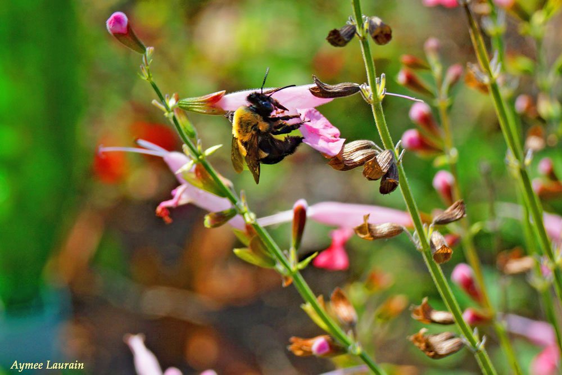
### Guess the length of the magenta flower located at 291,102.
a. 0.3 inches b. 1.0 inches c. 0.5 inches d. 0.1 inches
b

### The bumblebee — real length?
0.8 inches.

